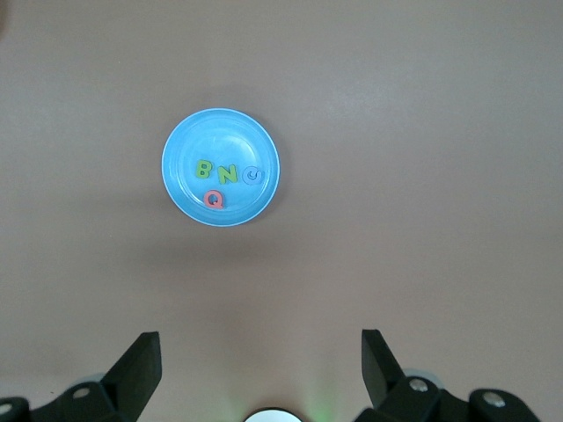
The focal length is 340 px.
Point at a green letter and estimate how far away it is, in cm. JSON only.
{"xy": [225, 175], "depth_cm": 58.7}
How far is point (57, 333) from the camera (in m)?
0.669
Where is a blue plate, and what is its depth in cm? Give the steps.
Position in the image: (220, 156)
Opposite edges: (220, 108), (220, 226)
Size in the image = 226 - 108 = 118 px
Physical size ≈ 19.8 cm
Distance = focal length · physical size / size in the image = 340 · 19.8 / 118 = 57.1 cm
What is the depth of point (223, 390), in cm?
68.4
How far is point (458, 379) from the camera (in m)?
0.663
